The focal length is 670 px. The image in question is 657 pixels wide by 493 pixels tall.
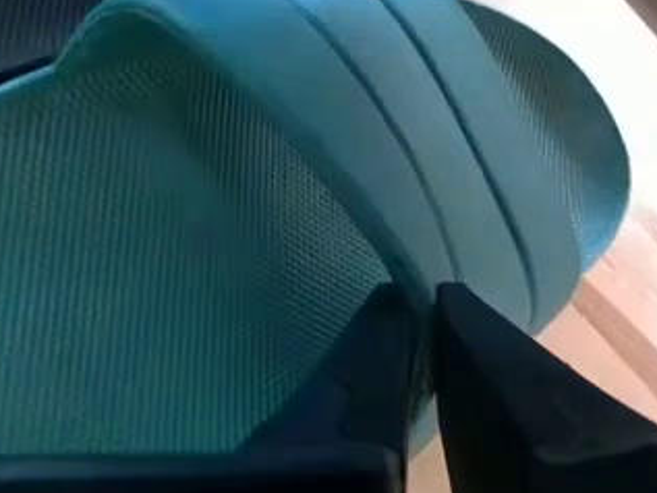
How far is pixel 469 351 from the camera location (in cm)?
8.1

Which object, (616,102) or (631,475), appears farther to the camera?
(616,102)

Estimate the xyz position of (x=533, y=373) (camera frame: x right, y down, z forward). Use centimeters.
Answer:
(2.3, 1.4, 7.4)

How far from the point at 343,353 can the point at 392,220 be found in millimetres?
37

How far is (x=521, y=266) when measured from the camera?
0.135 metres

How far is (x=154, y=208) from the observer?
13.1cm

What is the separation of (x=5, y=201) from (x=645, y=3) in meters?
0.234

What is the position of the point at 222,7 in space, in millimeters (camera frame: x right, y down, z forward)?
(-17, -40, 110)

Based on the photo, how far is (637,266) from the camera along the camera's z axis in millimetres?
216

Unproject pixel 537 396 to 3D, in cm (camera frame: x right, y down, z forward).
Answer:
(2.2, 1.5, 6.9)

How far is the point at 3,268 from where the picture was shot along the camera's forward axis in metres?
0.123

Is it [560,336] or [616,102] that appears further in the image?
[616,102]

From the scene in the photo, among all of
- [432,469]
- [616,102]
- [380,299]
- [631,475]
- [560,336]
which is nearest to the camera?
[631,475]

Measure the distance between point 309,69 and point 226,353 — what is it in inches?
2.19

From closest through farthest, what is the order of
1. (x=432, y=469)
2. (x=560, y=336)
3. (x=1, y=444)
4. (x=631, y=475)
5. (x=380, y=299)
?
(x=631, y=475)
(x=380, y=299)
(x=1, y=444)
(x=432, y=469)
(x=560, y=336)

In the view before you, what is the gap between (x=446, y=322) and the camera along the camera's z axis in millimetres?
91

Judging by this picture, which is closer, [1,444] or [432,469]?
[1,444]

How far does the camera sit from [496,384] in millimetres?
72

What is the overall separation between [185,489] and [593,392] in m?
0.049

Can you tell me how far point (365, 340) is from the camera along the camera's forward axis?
8.4 cm

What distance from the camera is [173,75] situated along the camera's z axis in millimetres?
128

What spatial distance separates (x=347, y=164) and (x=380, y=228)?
12 mm

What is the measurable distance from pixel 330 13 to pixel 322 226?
4.1 cm
